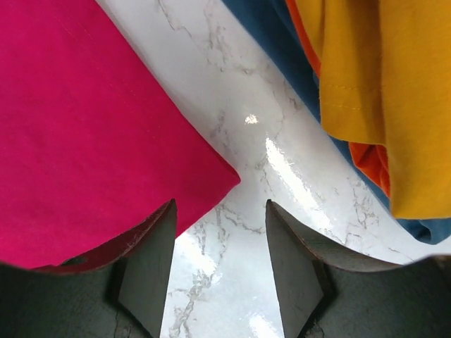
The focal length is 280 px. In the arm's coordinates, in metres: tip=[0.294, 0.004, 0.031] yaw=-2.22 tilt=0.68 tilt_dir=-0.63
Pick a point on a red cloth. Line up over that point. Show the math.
Red cloth: pixel (99, 148)
Spot straight below the gripper: (221, 198)
Gap right in the image ≈ -0.070 m
Gap up in the image ≈ 0.031 m
Image right, in the arm's axes = (cos(yaw), sin(yaw)) = (cos(-2.22), sin(-2.22)) = (-0.605, -0.797)
Image up, in the arm's axes = (-sin(yaw), cos(yaw)) = (0.797, -0.605)
Move = gap right * image right + gap up * image up = -0.070 * (-0.605, -0.797) + 0.031 * (0.797, -0.605) = (0.067, 0.037) m
New position = tip + move = (0.294, 0.004) + (0.067, 0.037) = (0.361, 0.041) m
Distance to move = sqrt(0.067^2 + 0.037^2) = 0.077 m
Already lined up (within 0.02 m)? 0.077 >= 0.02, so no
